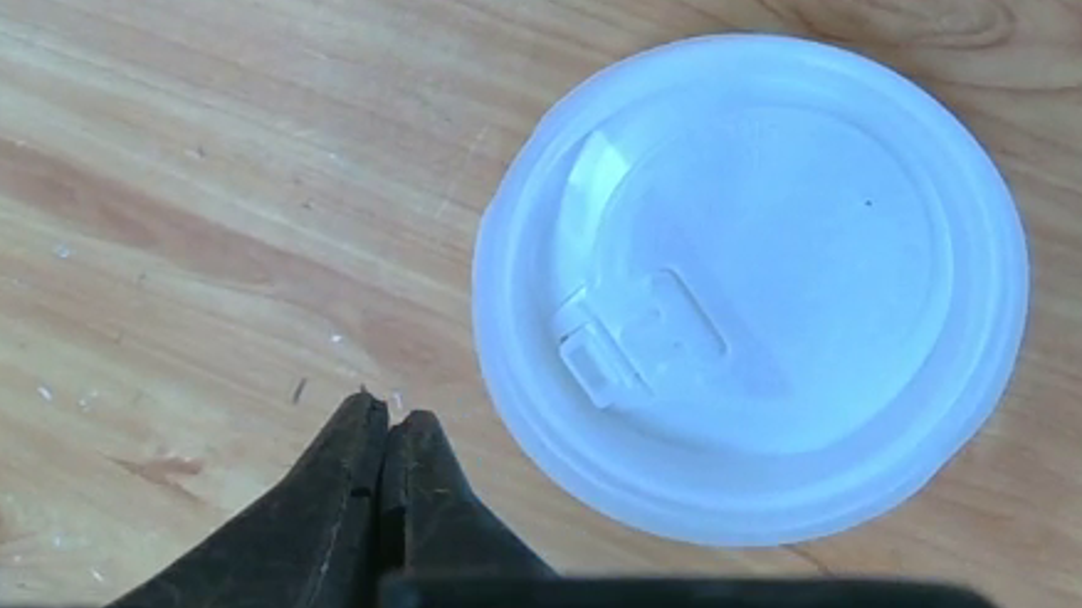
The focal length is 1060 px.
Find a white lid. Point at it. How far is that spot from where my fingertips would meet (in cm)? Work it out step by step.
Where the fingertips would meet: pixel (389, 422), depth ≈ 14.9 cm
White lid: pixel (752, 273), depth ≈ 19.2 cm
Forward = object depth - fingertip depth = 19.2 - 14.9 = 4.3 cm
Right of the fingertips ≈ 6.4 cm
Down from the fingertips ≈ -2.2 cm
Distance = √(forward² + right² + down²) = √(4.3² + 6.4² + (-2.2)²) = 8.0 cm
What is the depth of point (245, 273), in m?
0.236
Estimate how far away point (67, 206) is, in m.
0.243
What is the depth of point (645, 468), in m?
0.202
